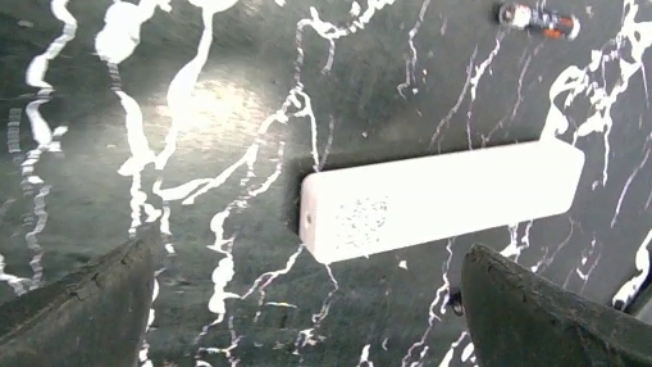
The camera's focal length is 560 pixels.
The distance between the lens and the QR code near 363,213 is 9.3 inches.
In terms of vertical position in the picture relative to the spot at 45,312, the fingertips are further up.
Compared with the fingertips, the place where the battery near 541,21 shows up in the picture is higher.
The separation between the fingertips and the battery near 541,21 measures 6.6 inches.
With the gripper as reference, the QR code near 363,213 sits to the right.
